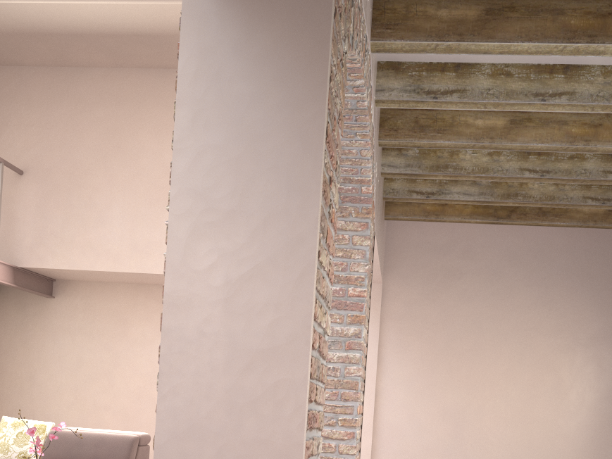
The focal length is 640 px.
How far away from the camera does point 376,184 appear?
13.7ft

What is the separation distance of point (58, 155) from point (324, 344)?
5.78 meters

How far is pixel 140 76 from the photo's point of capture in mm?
7051

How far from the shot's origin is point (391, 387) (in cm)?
590

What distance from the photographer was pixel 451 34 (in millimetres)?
3061

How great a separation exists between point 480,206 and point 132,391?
4.15m

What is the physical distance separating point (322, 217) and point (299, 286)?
0.23m

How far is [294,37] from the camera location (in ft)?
5.85

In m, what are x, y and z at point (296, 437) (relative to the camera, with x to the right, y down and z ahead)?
(-0.03, 0.50, 1.52)

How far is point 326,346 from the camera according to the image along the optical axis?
1.94 metres

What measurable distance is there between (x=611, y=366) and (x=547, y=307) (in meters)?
0.80

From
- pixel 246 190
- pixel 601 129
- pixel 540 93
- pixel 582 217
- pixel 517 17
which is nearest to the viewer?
pixel 246 190

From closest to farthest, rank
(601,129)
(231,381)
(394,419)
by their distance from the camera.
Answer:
(231,381), (601,129), (394,419)

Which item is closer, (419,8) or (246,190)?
(246,190)

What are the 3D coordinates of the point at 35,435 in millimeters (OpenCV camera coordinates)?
(-2337, 1733, 5350)

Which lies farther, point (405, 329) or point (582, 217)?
point (405, 329)

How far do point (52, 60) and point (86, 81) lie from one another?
35 centimetres

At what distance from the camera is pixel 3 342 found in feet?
23.9

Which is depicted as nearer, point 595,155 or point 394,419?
point 595,155

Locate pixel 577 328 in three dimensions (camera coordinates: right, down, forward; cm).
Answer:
(252, 88, 580)

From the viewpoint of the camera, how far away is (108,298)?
7.25 m

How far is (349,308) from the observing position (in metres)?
3.82

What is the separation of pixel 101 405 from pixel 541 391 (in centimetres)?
467
